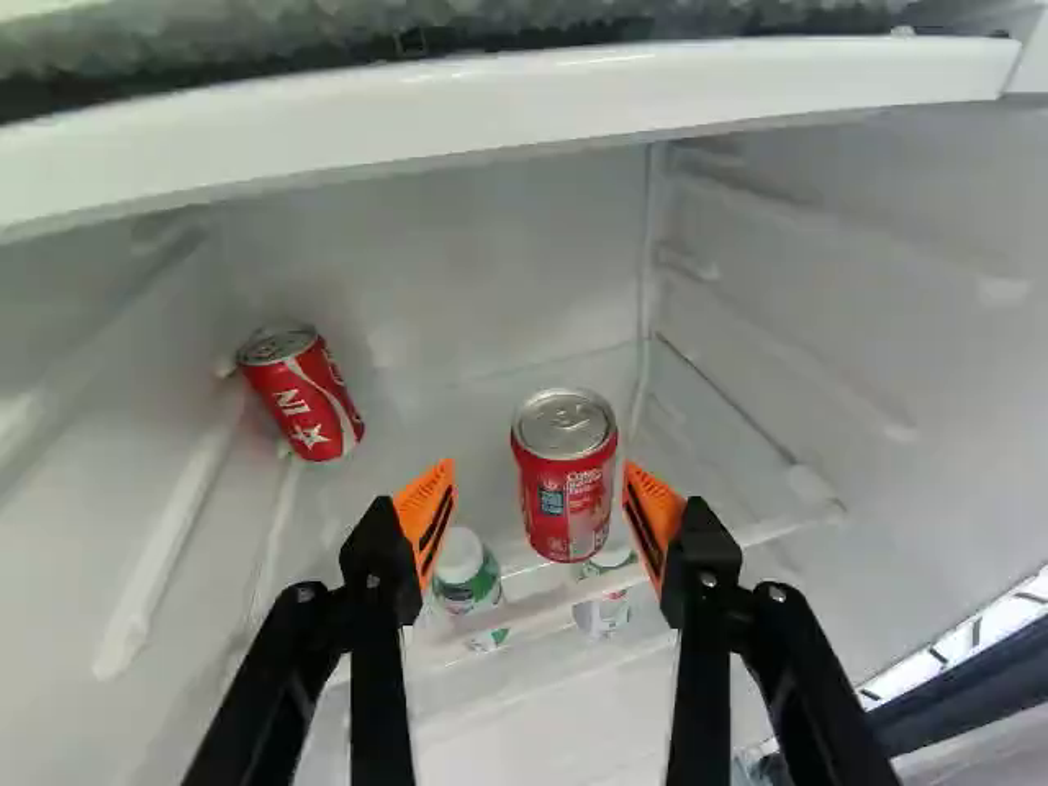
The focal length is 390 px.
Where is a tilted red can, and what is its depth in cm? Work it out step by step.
Pixel: (303, 393)
Edges: (265, 330), (346, 452)
Size in the image = √((346 - 265)² + (452 - 330)²) = 146 px
Physical size ≈ 11.3 cm
Depth = focal length · physical size / size in the image = 390 · 11.3 / 146 = 30.2 cm
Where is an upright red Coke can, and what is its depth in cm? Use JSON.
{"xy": [567, 492], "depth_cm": 20.0}
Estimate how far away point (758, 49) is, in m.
0.09
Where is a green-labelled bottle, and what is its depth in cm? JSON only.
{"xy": [464, 573], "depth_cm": 29.5}
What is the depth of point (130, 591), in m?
0.17
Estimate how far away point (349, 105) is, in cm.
7.6
